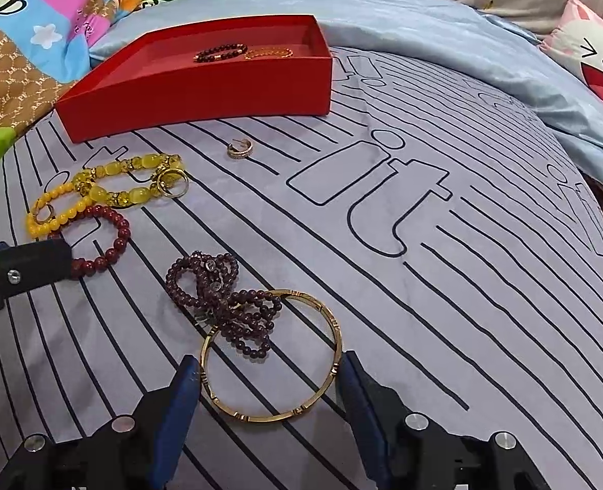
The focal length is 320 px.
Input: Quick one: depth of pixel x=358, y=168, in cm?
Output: Depth: 19.7 cm.
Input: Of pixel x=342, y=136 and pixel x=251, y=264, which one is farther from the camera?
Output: Pixel x=342, y=136 is the farther one.
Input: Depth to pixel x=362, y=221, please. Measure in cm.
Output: I'd estimate 16.9 cm.
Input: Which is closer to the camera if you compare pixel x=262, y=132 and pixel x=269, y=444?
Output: Pixel x=269, y=444, by the look of it.
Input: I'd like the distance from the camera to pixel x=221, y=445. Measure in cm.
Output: The depth is 9.9 cm.
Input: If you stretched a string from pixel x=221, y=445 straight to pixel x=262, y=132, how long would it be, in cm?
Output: ~20.1 cm
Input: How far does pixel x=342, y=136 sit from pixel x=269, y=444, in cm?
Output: About 19.8 cm.
